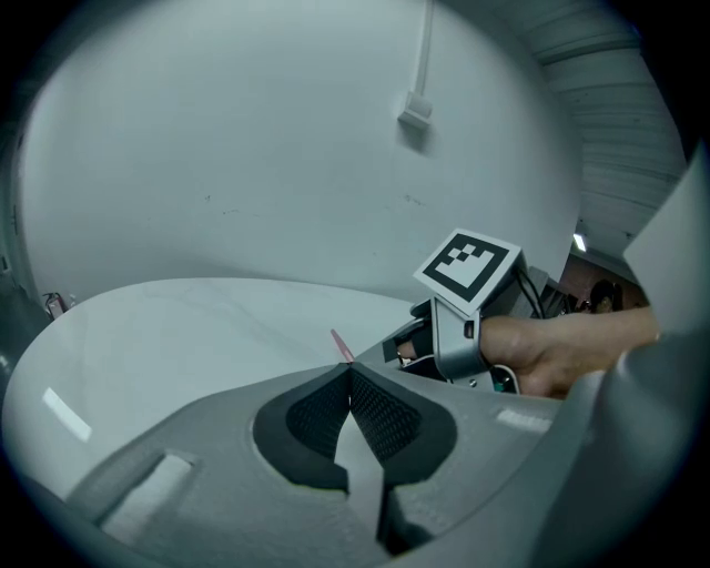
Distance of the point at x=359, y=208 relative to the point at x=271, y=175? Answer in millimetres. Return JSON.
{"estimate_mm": 260}
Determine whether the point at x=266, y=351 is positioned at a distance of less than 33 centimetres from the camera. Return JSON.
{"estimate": true}
